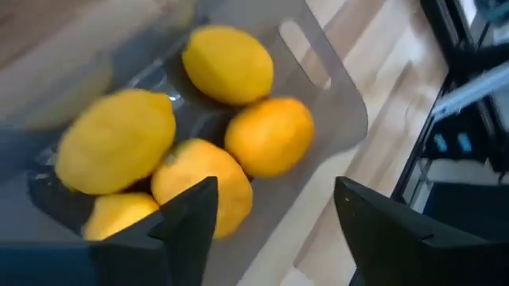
[request] Give the fingertip-relative position of the lemons at x=229, y=62, gripper frame. Give it in centimetres. No need to be exact.
[reply] left by 3 cm / up by 5 cm / forward by 8 cm
[request] Would the translucent grey bin at x=322, y=88 remain out ahead of the end effector after it moves 30 cm forward?
[reply] nope
[request] Which way, and how far, should the hand shift sideways to be centered on the translucent grey bin at x=322, y=88 in centimetres? No need to be exact.
[reply] right by 6 cm
[request] To center the gripper's aim on the translucent grey bin at x=322, y=88, which vertical direction in the camera picture?
[reply] up
